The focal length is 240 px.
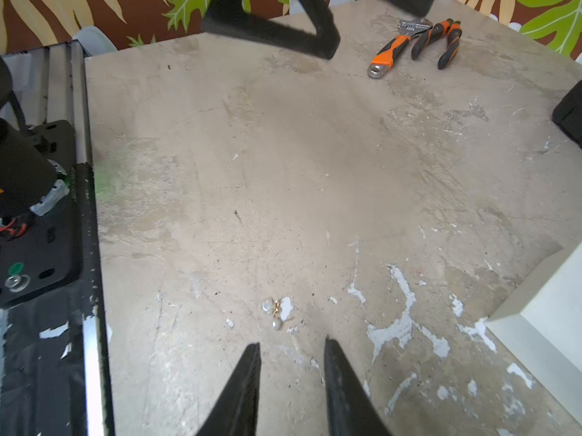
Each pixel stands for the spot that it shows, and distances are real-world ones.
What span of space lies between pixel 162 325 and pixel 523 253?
31.1 centimetres

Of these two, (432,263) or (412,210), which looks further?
(412,210)

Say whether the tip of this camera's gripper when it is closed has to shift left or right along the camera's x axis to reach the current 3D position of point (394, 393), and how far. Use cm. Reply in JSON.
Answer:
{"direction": "right", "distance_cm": 6.9}

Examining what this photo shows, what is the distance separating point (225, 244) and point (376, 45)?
39.7 centimetres

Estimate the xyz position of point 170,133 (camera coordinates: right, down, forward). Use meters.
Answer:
(-0.143, -0.095, 0.292)

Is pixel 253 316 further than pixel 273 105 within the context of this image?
No

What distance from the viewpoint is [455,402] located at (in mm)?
164

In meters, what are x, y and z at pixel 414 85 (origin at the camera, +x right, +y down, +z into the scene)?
(0.176, -0.177, 0.350)

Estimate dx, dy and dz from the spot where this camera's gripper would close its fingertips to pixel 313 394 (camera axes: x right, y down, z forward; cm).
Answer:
(1.5, 6.0, 7.0)

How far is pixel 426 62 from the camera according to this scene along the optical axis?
1.249 ft

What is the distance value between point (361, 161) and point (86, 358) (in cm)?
28.8

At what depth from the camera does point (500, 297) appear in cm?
19.9

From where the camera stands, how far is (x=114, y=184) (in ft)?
0.827

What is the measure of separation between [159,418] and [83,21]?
1.720 ft

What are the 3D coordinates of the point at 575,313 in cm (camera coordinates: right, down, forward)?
(18.4, 5.8, 15.9)

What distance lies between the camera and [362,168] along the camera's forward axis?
0.268 meters

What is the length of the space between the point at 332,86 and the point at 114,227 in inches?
12.18

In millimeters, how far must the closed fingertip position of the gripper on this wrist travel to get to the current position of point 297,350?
92

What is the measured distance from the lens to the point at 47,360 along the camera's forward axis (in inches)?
6.76

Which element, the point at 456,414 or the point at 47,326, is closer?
the point at 456,414

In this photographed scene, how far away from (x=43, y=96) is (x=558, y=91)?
2.324 ft

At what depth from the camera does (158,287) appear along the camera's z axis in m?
0.200

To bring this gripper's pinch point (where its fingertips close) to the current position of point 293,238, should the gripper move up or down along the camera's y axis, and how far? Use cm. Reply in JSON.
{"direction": "up", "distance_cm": 3.3}

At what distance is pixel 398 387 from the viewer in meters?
0.168

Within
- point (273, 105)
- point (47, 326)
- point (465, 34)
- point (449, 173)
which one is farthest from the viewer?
point (465, 34)

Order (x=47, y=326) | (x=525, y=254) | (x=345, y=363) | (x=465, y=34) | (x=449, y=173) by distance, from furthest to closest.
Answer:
(x=465, y=34) → (x=449, y=173) → (x=525, y=254) → (x=47, y=326) → (x=345, y=363)

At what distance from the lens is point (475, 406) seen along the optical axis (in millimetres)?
163
